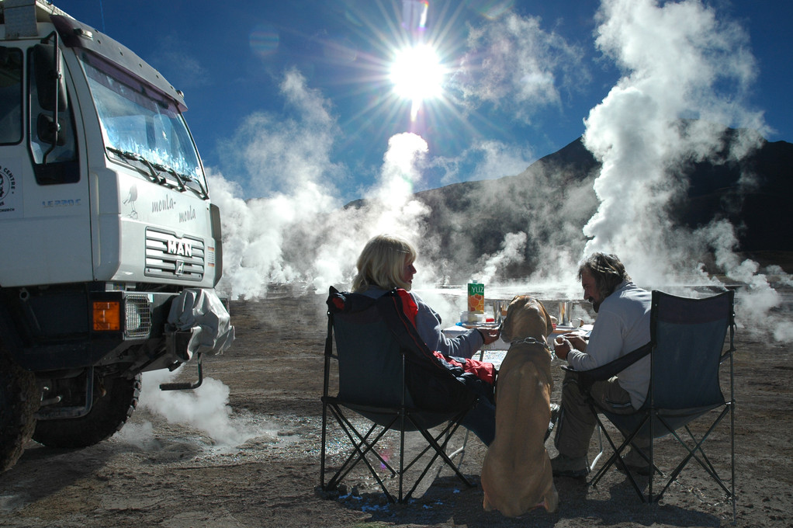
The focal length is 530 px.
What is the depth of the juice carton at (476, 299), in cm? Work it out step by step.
Endpoints: (475, 281), (475, 312)
Actual size ≈ 30.6 cm
Size in pixels = 312 - 281 = 31 px
Distance from the camera = focal length · actual size / size in pixels = 530 · 30.6 / 31 = 523.2 cm
